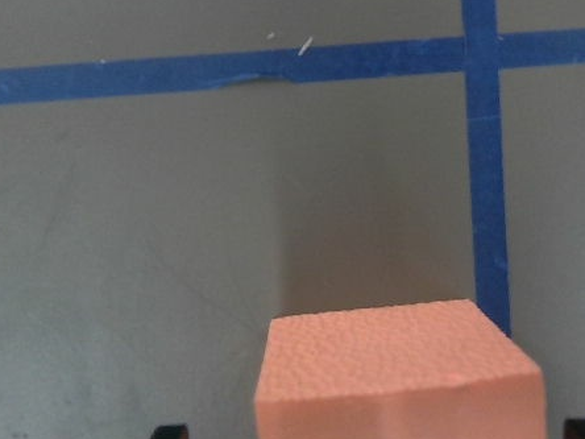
Estimate depth: point (182, 245). Use cm. Point (182, 245) lies at roughly 18.0cm from the camera.
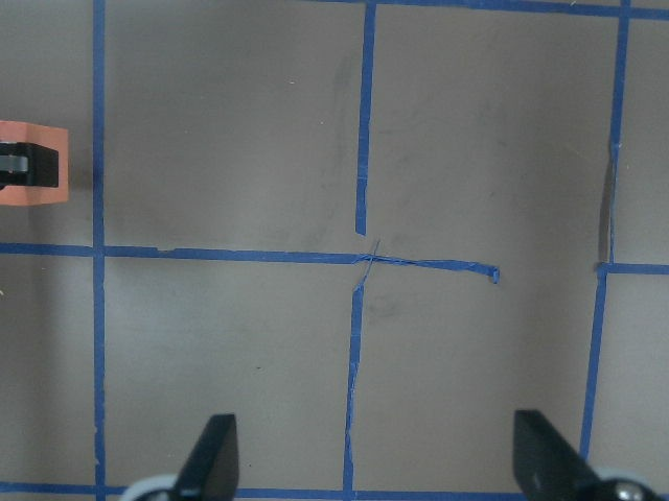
Estimate depth: point (569, 73). Use cm. Point (569, 73) lies at roughly 44.4cm from the camera.
